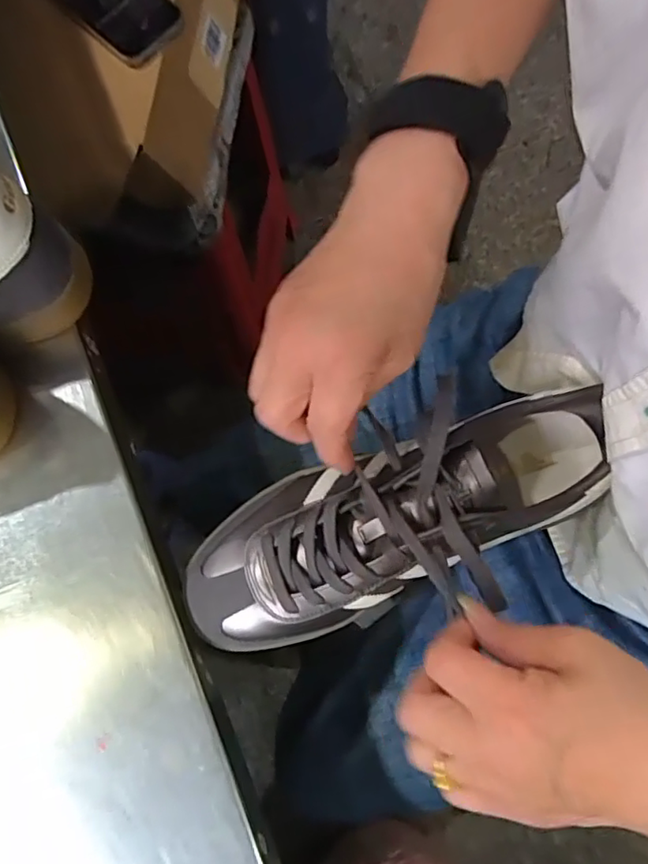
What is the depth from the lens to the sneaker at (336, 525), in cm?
33.4
